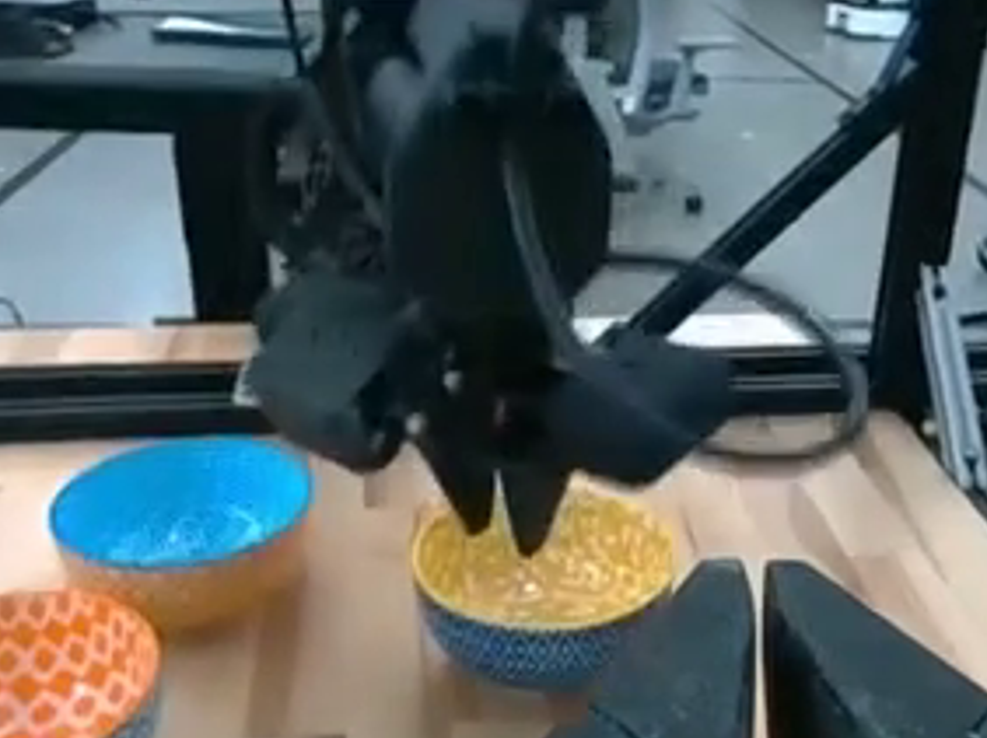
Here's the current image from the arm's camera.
Express, in the camera's frame, the shift needed to bring the blue-patterned bowl near [180, 515] to the location of the patterned orange bowl near [50, 655]: left/right, up/down, forward/back. (in centimetres)

1.6 cm left; 5.1 cm down; 9.6 cm back

Is the 5 cm opening of the gripper too small for the blue-patterned bowl near [180, 515]? Yes or no?

yes

